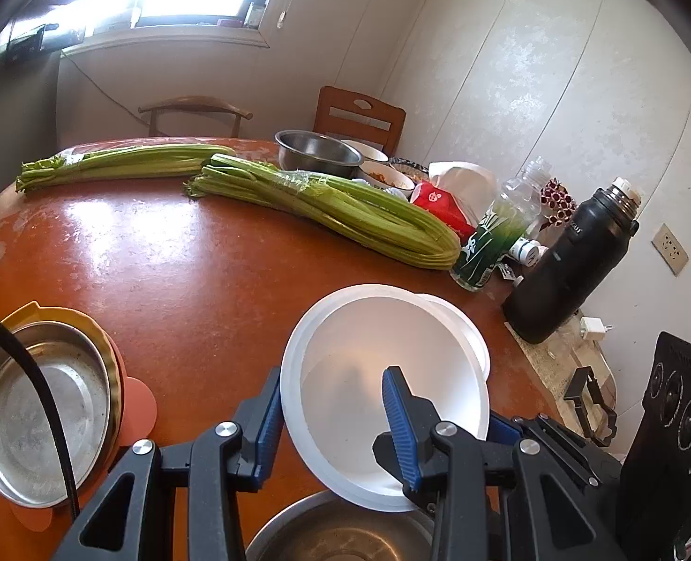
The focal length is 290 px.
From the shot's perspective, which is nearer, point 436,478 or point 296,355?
point 436,478

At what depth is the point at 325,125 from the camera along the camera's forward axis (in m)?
1.036

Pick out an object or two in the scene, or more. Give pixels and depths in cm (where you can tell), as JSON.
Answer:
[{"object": "large white bowl", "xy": [388, 347], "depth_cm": 16.3}, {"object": "round brown table", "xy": [177, 277], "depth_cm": 25.4}, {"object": "steel bowl", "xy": [341, 544], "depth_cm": 13.5}, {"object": "steel basin", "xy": [318, 153]}, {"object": "steel plate", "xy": [41, 413]}, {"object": "black flask", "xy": [571, 263], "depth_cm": 31.0}]

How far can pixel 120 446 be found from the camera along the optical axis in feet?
0.365

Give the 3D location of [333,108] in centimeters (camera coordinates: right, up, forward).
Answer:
(-4.7, 72.4, 105.1)

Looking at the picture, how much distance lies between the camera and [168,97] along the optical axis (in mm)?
839

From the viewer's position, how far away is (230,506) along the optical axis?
4.8cm

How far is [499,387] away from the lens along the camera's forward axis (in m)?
0.299

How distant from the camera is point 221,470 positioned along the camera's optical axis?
5.7 cm

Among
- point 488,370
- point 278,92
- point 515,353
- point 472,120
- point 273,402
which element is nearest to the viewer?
point 273,402

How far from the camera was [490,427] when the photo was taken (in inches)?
5.13

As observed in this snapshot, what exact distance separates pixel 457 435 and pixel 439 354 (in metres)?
0.085

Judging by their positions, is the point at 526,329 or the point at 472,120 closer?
the point at 526,329

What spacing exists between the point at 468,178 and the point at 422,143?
2.621 feet

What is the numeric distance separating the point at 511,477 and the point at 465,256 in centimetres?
38.2

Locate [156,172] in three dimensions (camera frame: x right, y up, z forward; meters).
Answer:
(-0.287, 0.172, 0.350)

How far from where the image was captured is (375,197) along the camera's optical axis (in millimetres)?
391

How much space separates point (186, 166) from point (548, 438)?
0.511 meters
